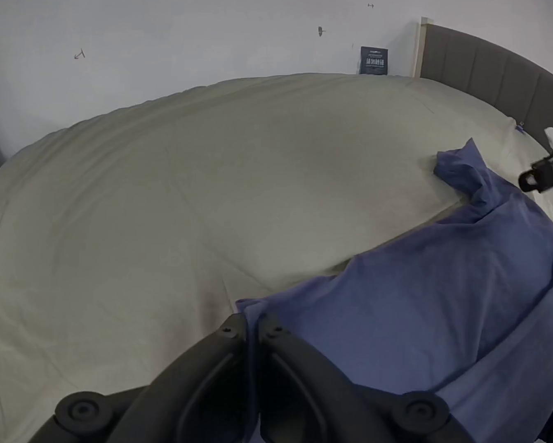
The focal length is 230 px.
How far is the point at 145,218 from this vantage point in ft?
0.905

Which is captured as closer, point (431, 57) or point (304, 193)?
point (304, 193)

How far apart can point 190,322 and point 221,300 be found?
0.036 meters

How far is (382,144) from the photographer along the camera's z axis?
403mm

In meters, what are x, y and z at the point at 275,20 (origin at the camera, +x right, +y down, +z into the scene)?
(0.020, -0.776, 0.692)

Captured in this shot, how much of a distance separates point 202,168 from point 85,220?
204mm

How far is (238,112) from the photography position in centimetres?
50.2

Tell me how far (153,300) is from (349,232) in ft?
0.733

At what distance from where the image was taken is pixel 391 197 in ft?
0.995

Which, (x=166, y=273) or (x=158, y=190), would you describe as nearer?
(x=166, y=273)

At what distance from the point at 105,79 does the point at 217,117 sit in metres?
0.612

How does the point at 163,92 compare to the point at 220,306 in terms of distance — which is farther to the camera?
the point at 163,92

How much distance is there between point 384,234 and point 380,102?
495 millimetres

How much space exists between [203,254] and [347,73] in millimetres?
1089

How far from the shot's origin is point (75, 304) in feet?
0.613

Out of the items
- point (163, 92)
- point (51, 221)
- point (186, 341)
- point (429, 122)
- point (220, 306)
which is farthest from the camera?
point (163, 92)

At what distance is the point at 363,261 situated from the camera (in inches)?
8.76

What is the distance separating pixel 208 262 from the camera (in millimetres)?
235

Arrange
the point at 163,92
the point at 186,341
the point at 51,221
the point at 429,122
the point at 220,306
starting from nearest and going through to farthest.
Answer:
the point at 186,341
the point at 220,306
the point at 51,221
the point at 429,122
the point at 163,92

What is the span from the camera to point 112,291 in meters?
0.204

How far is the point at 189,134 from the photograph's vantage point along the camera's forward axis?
435 mm

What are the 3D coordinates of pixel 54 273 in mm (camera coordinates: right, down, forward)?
(-286, 73, 207)

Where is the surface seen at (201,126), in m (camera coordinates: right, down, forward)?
(-0.159, -0.206, 0.460)
